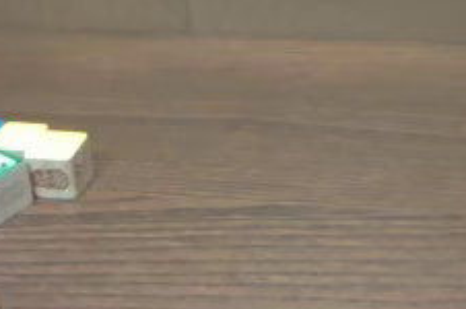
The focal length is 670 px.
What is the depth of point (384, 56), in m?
0.60
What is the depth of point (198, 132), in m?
0.49
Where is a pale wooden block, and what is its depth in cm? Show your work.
Location: (58, 157)
Endpoints: (60, 130), (60, 198)
Size in the image = 198 - 130 = 68 px
Real size: about 4.2 cm
Distance = focal length * real size / size in the image = 670 * 4.2 / 68 = 41.4 cm
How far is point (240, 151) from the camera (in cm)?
46.3
